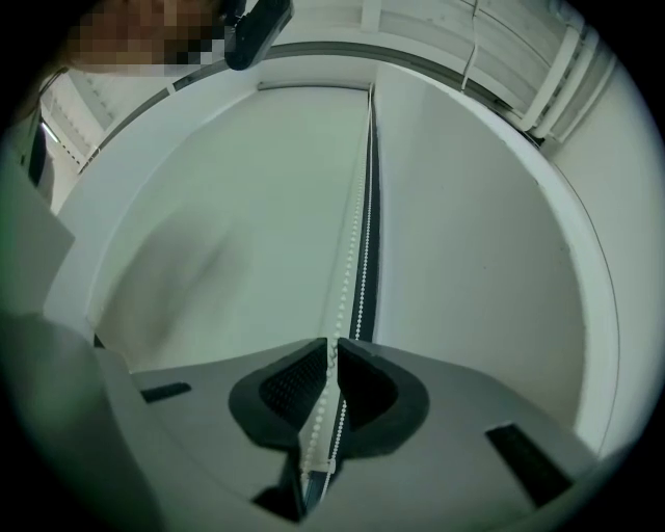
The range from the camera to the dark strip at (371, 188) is 12.0 inches.
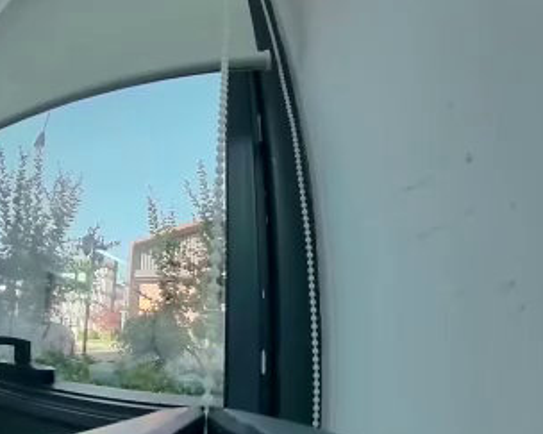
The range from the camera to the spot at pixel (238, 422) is 3.0 inches.
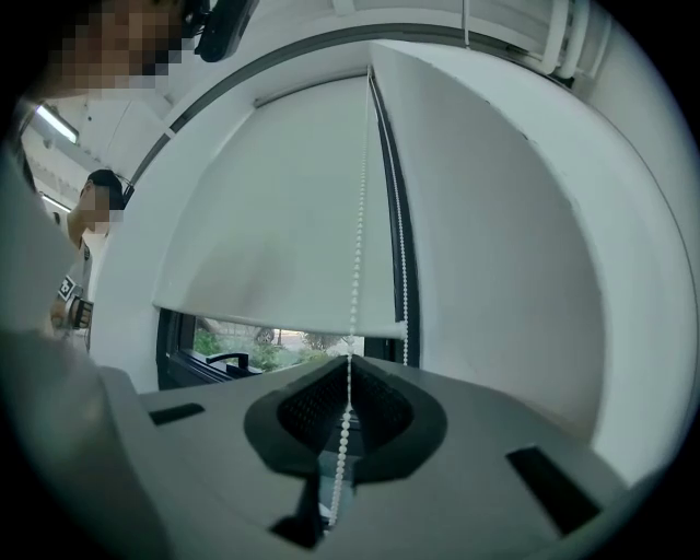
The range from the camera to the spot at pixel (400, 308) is 9.2 inches.
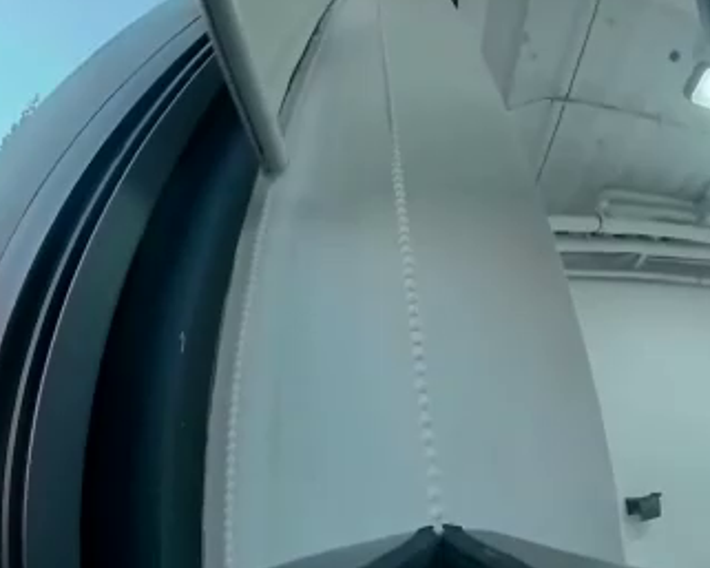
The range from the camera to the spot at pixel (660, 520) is 37.4 inches.
